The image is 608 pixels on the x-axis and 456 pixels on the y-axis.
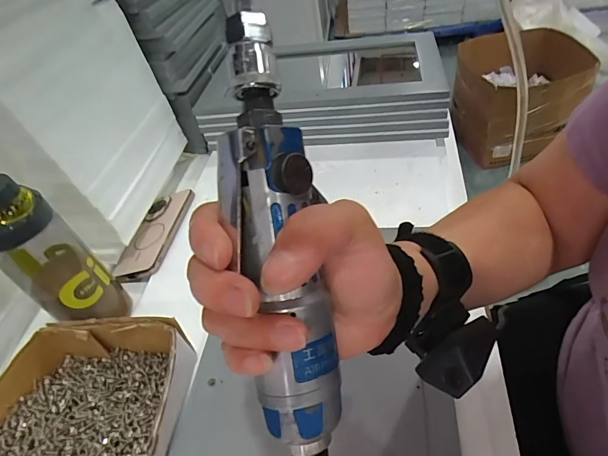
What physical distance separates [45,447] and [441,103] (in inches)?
26.13

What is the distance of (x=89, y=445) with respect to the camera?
1.245ft

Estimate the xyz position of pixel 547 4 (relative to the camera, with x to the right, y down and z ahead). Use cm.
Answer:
(140.4, -129.1, 219.3)

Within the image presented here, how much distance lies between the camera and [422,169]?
2.078 ft

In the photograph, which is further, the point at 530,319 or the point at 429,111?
the point at 429,111

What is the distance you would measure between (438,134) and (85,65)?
0.553 metres

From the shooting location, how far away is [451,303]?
247mm

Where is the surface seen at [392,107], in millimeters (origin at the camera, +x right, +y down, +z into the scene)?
(150, -201, 659)

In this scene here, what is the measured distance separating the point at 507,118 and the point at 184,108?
1.531 meters

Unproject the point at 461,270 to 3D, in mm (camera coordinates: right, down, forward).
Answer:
(103, 28, 253)

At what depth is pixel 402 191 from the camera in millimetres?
599

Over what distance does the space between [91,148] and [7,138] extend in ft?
0.676

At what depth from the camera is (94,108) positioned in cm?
64.5

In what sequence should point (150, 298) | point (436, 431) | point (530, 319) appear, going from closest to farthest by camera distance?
point (436, 431) → point (530, 319) → point (150, 298)

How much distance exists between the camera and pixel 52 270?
468 mm

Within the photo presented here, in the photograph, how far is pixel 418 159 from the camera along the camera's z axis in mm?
647

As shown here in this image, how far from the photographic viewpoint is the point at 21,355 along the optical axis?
1.426ft

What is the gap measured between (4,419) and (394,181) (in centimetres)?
53.3

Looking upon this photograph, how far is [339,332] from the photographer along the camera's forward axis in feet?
0.692

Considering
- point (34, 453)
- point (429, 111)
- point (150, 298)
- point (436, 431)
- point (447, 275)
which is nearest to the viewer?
point (447, 275)

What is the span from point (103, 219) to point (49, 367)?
0.610 ft

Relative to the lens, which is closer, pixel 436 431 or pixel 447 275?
pixel 447 275

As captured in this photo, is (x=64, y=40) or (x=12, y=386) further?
(x=64, y=40)
